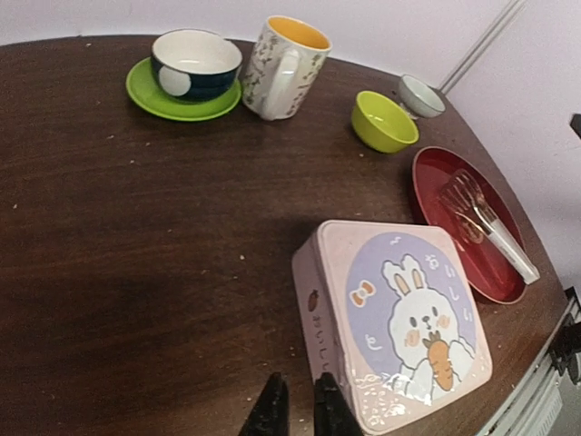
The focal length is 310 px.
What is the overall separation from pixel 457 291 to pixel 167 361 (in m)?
0.278

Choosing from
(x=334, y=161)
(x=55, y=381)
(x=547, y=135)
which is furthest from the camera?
(x=547, y=135)

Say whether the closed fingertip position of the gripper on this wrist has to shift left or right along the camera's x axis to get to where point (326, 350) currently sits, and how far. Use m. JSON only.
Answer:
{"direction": "right", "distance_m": 0.021}

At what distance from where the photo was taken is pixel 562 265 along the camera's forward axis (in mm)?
600

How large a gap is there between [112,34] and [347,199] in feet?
1.605

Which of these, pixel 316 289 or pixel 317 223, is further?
pixel 317 223

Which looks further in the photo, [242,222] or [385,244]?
[242,222]

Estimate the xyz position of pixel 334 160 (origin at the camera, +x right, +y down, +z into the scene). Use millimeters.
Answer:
(49, -90, 403)

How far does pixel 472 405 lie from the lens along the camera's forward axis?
0.291 m

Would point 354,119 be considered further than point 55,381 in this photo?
Yes

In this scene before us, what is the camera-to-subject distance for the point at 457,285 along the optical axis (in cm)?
28.4

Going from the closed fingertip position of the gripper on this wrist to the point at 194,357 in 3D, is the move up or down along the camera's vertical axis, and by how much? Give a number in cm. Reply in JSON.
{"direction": "down", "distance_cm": 5.0}

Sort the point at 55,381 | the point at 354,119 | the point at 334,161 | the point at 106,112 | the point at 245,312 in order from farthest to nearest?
1. the point at 354,119
2. the point at 334,161
3. the point at 106,112
4. the point at 245,312
5. the point at 55,381

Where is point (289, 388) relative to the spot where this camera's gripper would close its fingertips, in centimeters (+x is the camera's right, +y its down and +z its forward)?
(-0.9, 8.3, 14.0)

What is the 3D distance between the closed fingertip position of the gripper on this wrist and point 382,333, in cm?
14.8

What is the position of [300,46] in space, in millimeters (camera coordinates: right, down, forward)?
(2, -197, 295)

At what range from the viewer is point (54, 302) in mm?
186

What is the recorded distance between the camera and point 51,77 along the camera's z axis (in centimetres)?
28.4

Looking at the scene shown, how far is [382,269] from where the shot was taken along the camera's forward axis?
25.4 cm

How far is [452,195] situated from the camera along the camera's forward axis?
1.461 feet

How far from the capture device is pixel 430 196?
457mm

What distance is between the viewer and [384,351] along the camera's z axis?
8.46 inches

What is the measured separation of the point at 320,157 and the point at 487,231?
0.965 ft

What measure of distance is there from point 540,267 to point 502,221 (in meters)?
0.170

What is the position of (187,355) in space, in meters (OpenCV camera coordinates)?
(-0.087, 0.101, 0.215)

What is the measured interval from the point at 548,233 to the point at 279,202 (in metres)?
0.755

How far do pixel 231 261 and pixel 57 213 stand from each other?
174mm
